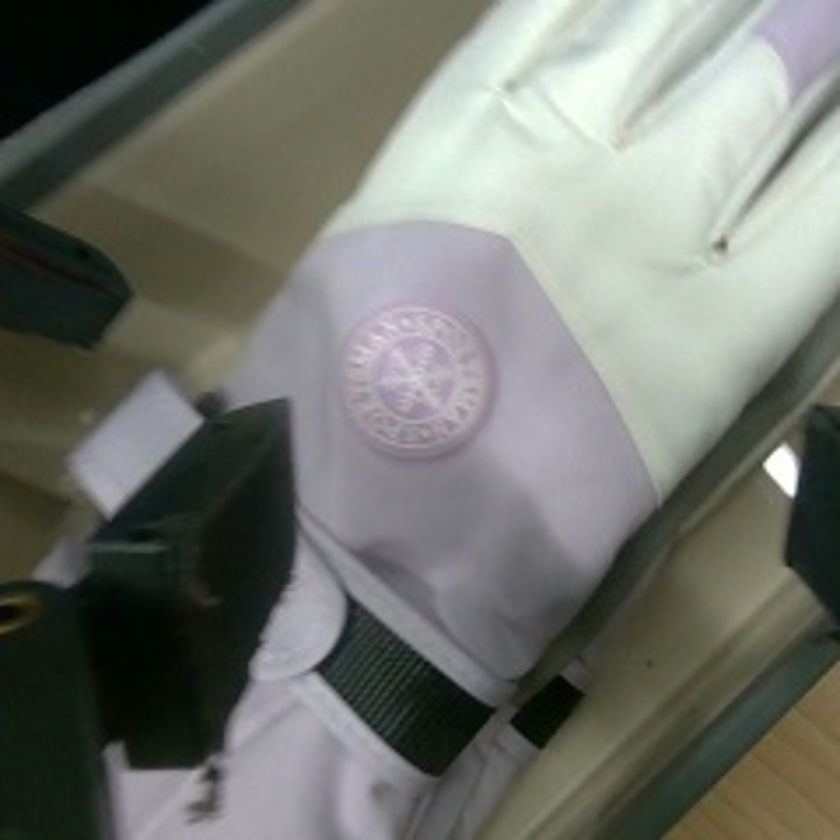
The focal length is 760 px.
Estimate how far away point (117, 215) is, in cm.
20.0
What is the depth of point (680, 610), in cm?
19.5
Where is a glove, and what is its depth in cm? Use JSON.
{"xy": [600, 236], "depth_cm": 14.8}
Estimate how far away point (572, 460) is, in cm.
14.3
